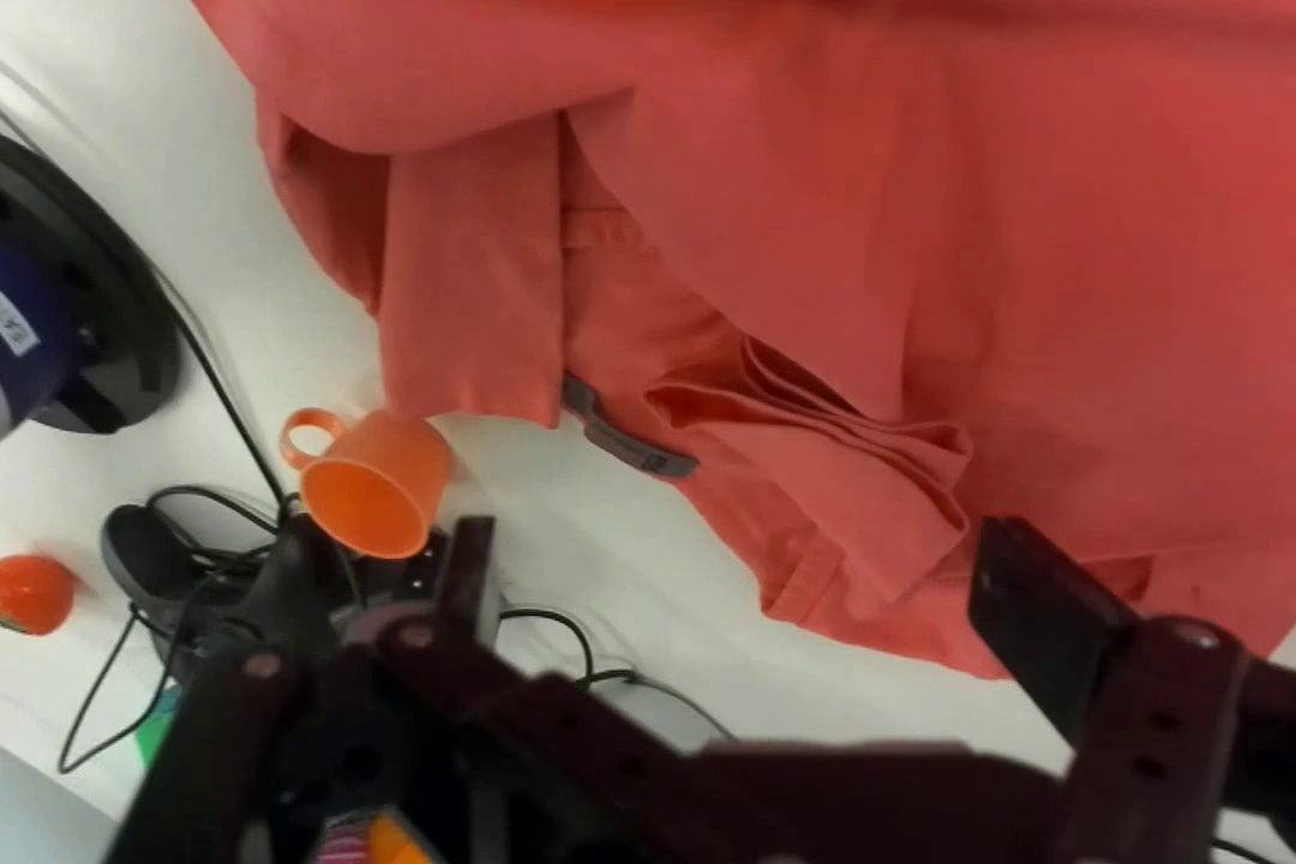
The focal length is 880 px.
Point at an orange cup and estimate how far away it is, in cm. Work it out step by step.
Position in the image: (377, 479)
Opposite edges: (344, 544), (374, 412)
Apparent size = √((374 - 344)² + (544 - 412)²) = 135 px
Actual size ≈ 5.7 cm
Depth = focal length · actual size / apparent size = 880 · 5.7 / 135 = 37.2 cm
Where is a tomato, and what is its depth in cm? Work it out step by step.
Position in the image: (24, 595)
Opposite edges: (11, 629), (39, 553)
Apparent size = √((39 - 11)² + (629 - 553)²) = 81 px
Actual size ≈ 5.0 cm
Depth = focal length · actual size / apparent size = 880 · 5.0 / 81 = 54.3 cm
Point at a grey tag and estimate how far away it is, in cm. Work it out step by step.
Position in the image: (628, 445)
Opposite edges: (562, 395), (681, 477)
Apparent size = √((681 - 562)² + (477 - 395)²) = 145 px
Actual size ≈ 5.4 cm
Depth = focal length · actual size / apparent size = 880 · 5.4 / 145 = 32.8 cm
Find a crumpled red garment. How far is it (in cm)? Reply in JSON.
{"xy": [749, 239], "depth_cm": 23.8}
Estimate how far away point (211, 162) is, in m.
0.320
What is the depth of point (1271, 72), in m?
0.193
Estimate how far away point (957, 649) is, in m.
0.327
